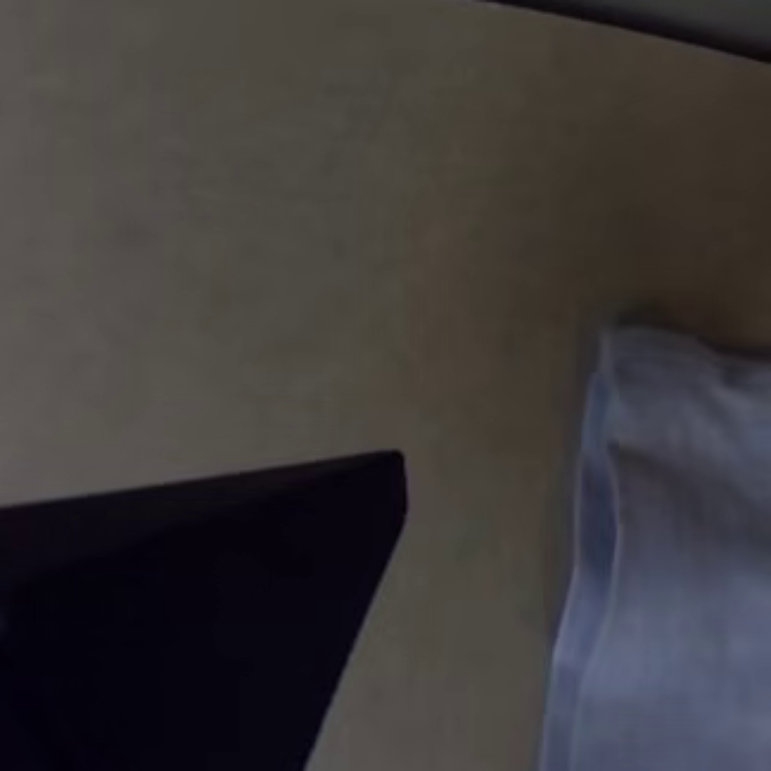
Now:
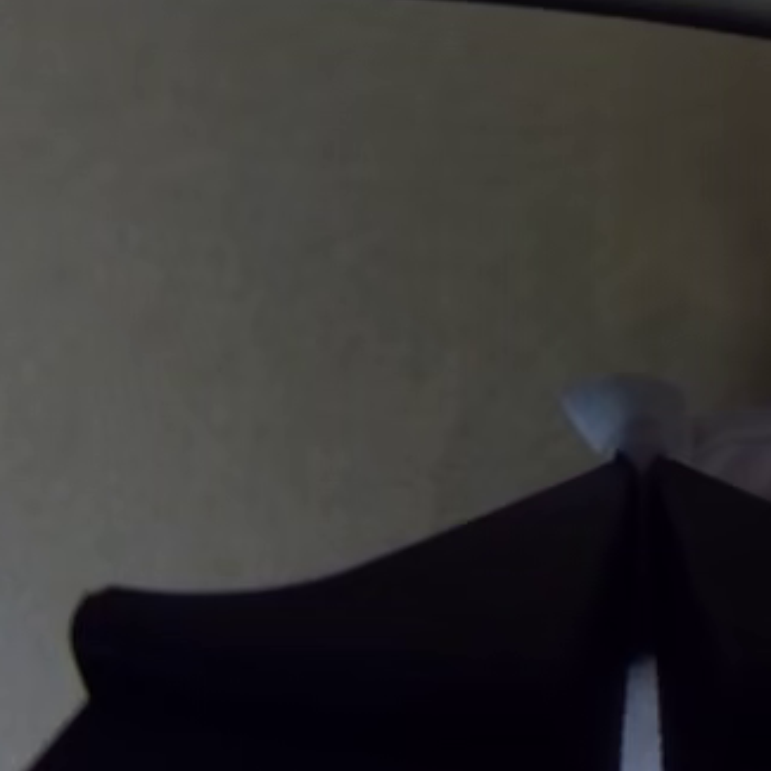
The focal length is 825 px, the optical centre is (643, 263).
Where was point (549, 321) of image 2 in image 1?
[636, 308]
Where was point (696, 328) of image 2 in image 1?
[765, 321]
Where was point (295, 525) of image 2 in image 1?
hidden
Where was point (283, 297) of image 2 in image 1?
[376, 273]
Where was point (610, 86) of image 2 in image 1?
[686, 102]
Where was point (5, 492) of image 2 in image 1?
[51, 461]
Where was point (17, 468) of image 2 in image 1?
[67, 436]
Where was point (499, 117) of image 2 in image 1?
[586, 121]
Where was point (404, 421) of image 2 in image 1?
[500, 395]
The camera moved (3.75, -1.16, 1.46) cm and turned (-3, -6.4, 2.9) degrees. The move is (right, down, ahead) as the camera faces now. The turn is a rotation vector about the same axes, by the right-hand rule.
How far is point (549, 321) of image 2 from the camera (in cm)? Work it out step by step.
Match in image 1: (636, 308)
Lens distortion: small
Without the rotation = (636, 308) rotated by (3, 6.4, -2.9) degrees = (730, 263)
Shift in x = 730 - 549 = 181 px
Pixels from centre = 730 - 643 = 87 px
Depth = (focal length * move right - pixels from centre * move ahead) / shift = (825 * 3.75 - 87 * 1.46) / 181 = (3093.75 - 127.02) / 181 = 2966.73 / 181 = 16.4 cm
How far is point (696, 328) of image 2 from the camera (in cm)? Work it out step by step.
Match in image 1: (765, 321)
Lens distortion: small
Without the rotation = (765, 321) rotated by (3, 6.4, -2.9) degrees = (863, 270)
Shift in x = 863 - 696 = 167 px
Pixels from centre = 863 - 643 = 220 px
Depth = (focal length * move right - pixels from centre * move ahead) / shift = (825 * 3.75 - 220 * 1.46) / 167 = (3093.75 - 321.2) / 167 = 2772.55 / 167 = 16.6 cm
